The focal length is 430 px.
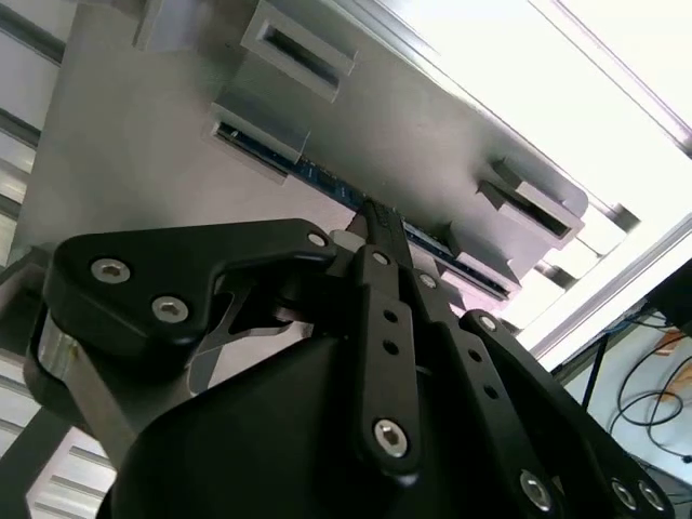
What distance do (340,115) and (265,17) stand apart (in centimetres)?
4.8

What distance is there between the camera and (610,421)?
1.32 metres

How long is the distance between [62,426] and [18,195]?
0.440ft

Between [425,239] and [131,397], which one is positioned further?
[425,239]

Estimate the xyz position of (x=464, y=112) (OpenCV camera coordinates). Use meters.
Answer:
(0.048, -0.058, 0.172)

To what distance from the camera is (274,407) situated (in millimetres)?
70

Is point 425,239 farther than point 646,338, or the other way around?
point 646,338

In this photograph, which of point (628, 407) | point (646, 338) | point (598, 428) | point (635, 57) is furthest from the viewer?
point (628, 407)

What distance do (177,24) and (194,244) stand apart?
86 mm

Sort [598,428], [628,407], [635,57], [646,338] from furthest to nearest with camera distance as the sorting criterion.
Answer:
[628,407] > [646,338] > [635,57] > [598,428]

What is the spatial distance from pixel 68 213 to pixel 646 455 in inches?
72.16

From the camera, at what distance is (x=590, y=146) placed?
18.3 cm

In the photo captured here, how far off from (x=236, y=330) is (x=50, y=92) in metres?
0.14

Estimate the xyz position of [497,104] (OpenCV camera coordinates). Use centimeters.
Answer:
(6.2, -6.2, 17.3)

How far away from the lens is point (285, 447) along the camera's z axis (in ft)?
0.21

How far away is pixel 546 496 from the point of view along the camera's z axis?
0.07 metres

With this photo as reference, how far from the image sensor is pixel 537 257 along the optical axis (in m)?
0.20

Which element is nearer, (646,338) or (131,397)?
(131,397)

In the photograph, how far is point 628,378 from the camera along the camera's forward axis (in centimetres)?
122.2

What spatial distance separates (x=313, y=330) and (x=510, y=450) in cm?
5.8

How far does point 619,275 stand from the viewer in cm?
21.7

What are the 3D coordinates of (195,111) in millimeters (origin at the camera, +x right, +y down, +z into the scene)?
(-60, -58, 171)

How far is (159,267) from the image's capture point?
0.08m
